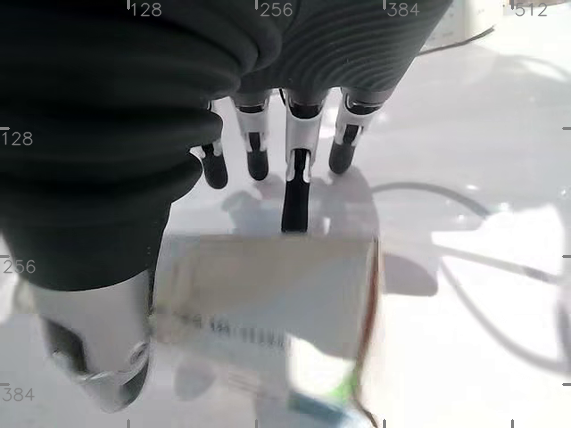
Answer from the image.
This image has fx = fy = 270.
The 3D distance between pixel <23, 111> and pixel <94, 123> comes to 9 millimetres.
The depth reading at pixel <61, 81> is 38 millimetres.
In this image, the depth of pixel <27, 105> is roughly 38 millimetres.
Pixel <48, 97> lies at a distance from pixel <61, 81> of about 3 millimetres.
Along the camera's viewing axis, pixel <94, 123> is 41 millimetres out.
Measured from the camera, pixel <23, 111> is 38 millimetres away.
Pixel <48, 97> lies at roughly 39 millimetres from the camera.
